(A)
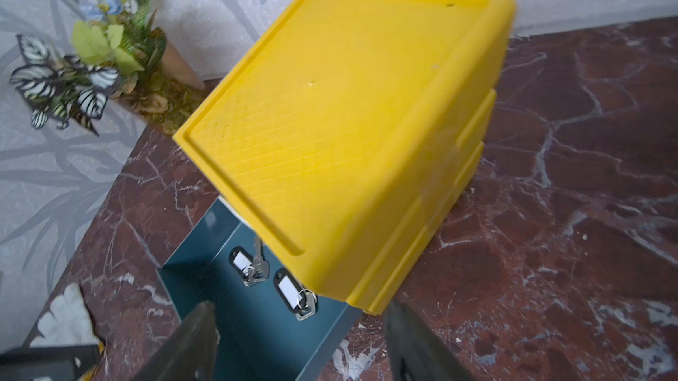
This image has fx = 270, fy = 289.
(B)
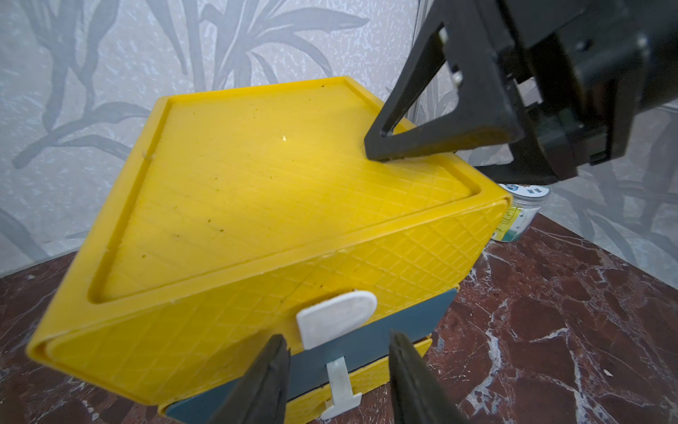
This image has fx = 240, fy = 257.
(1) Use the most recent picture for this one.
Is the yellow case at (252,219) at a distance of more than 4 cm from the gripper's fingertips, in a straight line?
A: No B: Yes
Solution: B
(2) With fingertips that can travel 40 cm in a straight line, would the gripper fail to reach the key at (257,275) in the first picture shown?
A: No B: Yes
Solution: A
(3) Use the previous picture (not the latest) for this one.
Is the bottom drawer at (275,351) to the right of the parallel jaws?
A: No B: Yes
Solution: A
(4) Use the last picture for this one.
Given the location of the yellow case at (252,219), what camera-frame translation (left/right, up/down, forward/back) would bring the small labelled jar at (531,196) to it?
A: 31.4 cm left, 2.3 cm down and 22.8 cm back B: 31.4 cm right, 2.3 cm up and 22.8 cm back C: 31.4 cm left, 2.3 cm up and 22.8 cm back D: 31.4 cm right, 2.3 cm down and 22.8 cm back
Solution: A
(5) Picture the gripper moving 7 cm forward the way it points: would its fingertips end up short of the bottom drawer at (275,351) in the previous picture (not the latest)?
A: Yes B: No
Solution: A
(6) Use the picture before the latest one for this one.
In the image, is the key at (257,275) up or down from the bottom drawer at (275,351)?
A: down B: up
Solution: B
